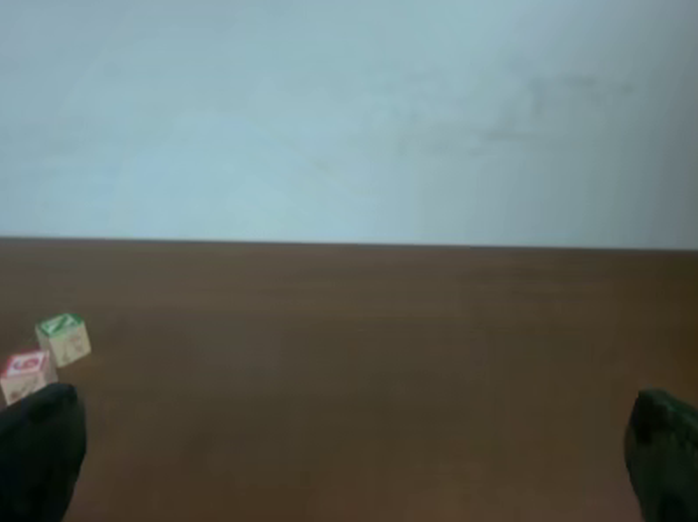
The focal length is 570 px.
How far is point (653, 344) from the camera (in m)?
0.49
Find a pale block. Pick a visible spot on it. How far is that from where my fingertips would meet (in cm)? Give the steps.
Where the fingertips would meet: pixel (351, 415), depth: about 9.5 cm
Pale block: pixel (64, 333), depth: about 47.2 cm
Forward = object depth - fingertip depth = 47.2 - 9.5 = 37.7 cm
Right of the fingertips: about -24.0 cm
Down from the fingertips: about 7.1 cm
Total distance = sqrt(forward^2 + right^2 + down^2) = sqrt(37.7^2 + (-24.0)^2 + 7.1^2) = 45.3 cm
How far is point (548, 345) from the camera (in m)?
0.49
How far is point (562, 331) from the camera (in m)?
0.51
